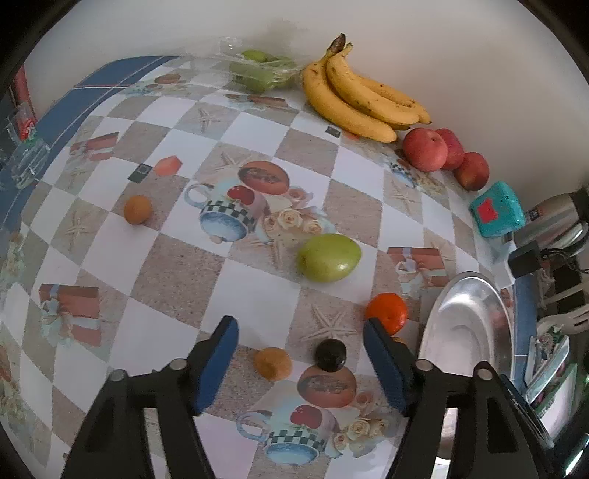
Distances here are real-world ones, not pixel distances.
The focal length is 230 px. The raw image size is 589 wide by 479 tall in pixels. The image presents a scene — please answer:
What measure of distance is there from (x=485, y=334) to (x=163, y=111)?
0.54 m

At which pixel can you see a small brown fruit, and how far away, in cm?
(273, 364), 14.1 cm

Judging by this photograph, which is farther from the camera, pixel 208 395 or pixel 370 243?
pixel 370 243

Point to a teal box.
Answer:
(497, 209)

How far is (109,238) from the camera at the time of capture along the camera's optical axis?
0.15 m

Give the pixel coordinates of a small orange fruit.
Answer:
(138,209)

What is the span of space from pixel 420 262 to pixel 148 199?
0.29 metres

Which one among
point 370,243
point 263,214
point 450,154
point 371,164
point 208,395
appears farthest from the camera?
point 450,154

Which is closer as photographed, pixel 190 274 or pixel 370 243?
pixel 190 274

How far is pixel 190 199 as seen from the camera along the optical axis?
0.19 m

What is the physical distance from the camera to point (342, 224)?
221 mm

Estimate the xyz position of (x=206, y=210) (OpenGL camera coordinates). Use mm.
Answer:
(-83, 43, -189)

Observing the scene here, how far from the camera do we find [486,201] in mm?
285

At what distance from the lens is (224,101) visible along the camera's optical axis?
0.795ft

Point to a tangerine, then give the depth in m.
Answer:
[387,311], 0.171 m

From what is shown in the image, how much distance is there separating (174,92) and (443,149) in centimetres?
41.5

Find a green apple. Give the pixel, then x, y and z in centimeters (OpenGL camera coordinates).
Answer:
(329, 258), at (2.3, 0.1, -16.7)

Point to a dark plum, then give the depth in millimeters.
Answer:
[331, 354], 155 millimeters

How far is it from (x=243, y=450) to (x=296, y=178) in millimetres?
256

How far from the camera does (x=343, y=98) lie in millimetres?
257

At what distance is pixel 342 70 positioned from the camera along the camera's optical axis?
230 mm

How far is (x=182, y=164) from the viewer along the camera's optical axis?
0.20 meters

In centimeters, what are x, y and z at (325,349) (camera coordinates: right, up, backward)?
(2.0, -6.7, -15.8)
